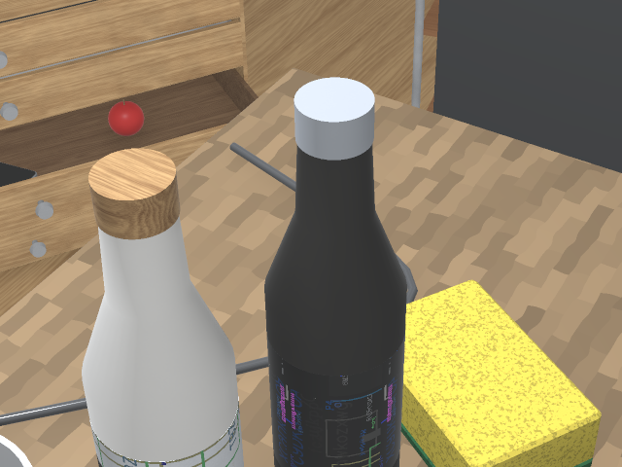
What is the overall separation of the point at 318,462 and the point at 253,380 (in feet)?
0.415

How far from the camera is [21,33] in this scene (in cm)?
186.3

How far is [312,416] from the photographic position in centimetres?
52.3

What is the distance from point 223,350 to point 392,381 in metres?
0.089

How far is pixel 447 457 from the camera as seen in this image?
586 mm

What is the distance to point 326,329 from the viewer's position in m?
0.489

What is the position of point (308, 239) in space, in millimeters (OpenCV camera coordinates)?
(-1, 2, 480)

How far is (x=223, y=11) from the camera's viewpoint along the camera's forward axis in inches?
78.68

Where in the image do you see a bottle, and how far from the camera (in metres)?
(335, 296), 0.484 metres

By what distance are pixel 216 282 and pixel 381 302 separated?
9.68 inches

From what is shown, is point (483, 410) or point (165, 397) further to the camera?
point (483, 410)

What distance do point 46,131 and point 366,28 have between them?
0.908m

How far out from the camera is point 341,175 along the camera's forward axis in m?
0.458

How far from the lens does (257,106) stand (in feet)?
2.841

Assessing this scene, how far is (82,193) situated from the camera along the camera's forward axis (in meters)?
1.905

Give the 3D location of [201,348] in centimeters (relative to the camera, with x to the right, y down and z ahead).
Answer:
(-4.1, 4.3, 45.7)

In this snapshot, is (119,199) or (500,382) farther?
(500,382)

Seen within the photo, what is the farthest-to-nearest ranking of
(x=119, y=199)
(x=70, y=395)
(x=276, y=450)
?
(x=70, y=395), (x=276, y=450), (x=119, y=199)
